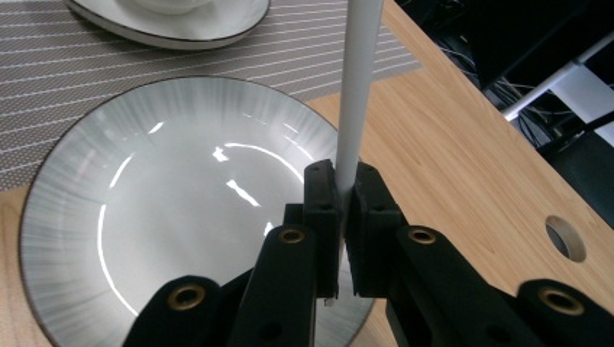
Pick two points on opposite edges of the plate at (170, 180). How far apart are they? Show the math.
Real size ≈ 17.0 cm
Edges: (23, 275), (308, 108)
Apparent size = √((308 - 23)² + (275 - 108)²) = 330 px
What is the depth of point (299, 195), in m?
0.216
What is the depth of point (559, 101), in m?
1.585
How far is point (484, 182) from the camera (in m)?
0.316
